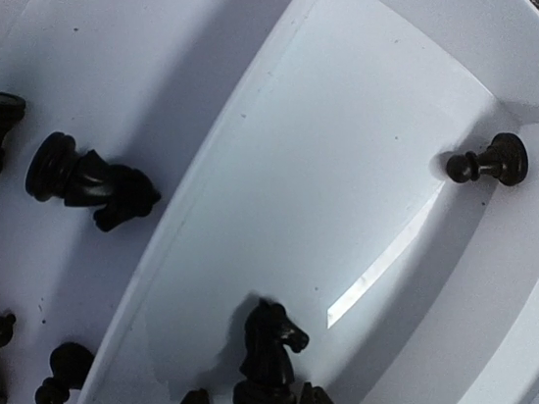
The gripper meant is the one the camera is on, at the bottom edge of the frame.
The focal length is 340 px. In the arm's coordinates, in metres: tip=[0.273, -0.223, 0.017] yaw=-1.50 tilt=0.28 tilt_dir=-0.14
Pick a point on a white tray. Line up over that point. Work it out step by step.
White tray: pixel (384, 136)
Where the gripper would land: (255, 403)
Offset right in the picture ≈ 0.036 m
Offset up in the picture ≈ 0.078 m
Picture right, in the arm's axes = (cos(yaw), sin(yaw)) = (cos(-1.50), sin(-1.50)) = (0.071, -0.997)
Picture up, in the arm's axes = (-sin(yaw), cos(yaw)) = (0.997, 0.071)
Move = offset right × picture right + offset up × picture up = 0.036 × (0.071, -0.997) + 0.078 × (0.997, 0.071) = (0.080, -0.030) m
New position = tip + move = (0.273, -0.223) + (0.080, -0.030) = (0.353, -0.253) m
Distance to move = √(0.080² + (-0.030)²) = 0.085 m
Lined up to begin with (within 0.02 m)? 0.085 ≥ 0.02, so no
